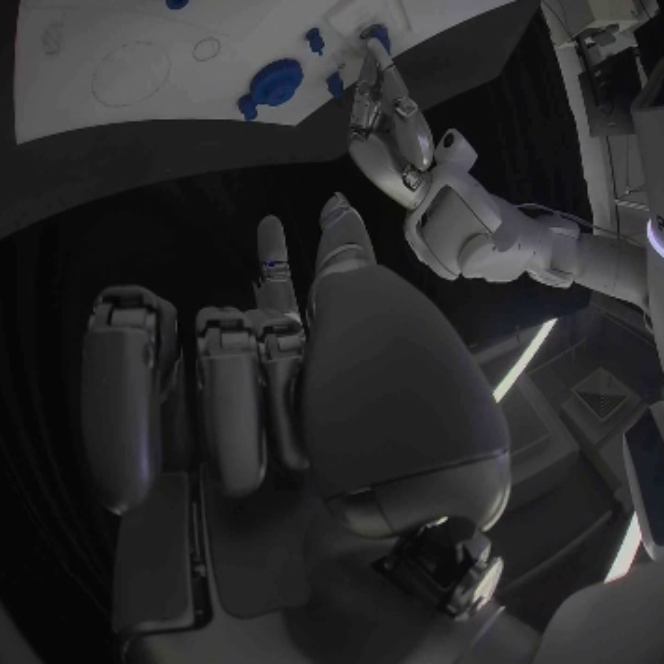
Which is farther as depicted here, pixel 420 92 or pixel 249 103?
pixel 420 92

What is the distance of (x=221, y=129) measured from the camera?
0.859 ft

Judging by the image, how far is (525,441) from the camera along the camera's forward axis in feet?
6.62

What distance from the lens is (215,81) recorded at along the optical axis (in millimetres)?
168

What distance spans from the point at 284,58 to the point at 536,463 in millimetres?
2977

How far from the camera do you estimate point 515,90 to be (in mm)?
890

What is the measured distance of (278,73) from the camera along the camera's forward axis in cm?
19.1

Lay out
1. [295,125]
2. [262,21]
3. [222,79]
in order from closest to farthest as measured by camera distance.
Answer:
1. [262,21]
2. [222,79]
3. [295,125]

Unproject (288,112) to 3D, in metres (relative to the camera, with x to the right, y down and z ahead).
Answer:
(-0.066, -0.260, 0.310)

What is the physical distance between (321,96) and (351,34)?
0.458 feet

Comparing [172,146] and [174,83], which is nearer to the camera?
[174,83]

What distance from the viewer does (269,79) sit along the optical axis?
7.55 inches

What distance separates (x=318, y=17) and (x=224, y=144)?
0.723ft

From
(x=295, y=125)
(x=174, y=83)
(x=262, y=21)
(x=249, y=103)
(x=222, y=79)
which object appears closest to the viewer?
(x=262, y=21)

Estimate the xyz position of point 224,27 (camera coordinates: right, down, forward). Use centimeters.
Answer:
(-7.3, -15.9, 10.4)

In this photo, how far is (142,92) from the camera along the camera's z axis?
12.6 centimetres

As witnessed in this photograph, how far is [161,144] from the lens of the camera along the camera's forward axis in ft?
0.70

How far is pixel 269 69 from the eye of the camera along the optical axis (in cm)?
18.5

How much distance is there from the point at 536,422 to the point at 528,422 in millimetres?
79

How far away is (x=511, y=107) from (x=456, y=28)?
1.29 meters

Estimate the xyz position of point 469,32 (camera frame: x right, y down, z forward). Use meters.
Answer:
(0.213, -0.349, 0.228)

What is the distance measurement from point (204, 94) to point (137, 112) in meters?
0.07

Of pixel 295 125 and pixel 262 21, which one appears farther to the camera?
pixel 295 125
